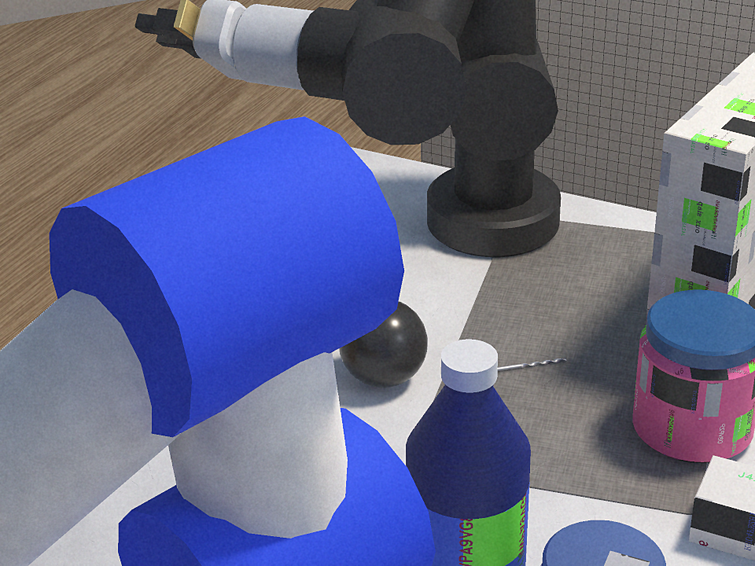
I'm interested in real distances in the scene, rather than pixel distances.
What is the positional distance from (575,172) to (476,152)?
0.52 metres

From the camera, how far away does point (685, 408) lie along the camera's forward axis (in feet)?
3.13

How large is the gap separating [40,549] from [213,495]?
2.95 inches

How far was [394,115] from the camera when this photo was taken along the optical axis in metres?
1.03

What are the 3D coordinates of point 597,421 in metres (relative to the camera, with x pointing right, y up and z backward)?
(0.159, -0.101, -1.024)

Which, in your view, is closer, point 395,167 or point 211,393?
point 211,393

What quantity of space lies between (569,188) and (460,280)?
52.0 cm

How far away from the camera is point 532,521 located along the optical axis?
93.9 cm

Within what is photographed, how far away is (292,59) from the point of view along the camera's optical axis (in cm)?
106.4

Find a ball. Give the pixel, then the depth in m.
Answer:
(388, 350), 1.024 m

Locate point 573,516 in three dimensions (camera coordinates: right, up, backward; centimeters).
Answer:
(13.1, -15.6, -94.2)

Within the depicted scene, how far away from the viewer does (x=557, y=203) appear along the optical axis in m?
1.23

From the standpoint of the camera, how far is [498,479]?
2.469 ft

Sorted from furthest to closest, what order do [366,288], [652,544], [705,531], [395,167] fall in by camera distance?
1. [395,167]
2. [705,531]
3. [652,544]
4. [366,288]

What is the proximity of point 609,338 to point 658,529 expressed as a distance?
216mm

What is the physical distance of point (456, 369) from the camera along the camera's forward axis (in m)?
0.73

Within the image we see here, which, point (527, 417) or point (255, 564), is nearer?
point (255, 564)

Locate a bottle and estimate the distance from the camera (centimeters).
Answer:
(472, 464), 74.9 centimeters

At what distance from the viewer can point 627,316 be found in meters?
1.14
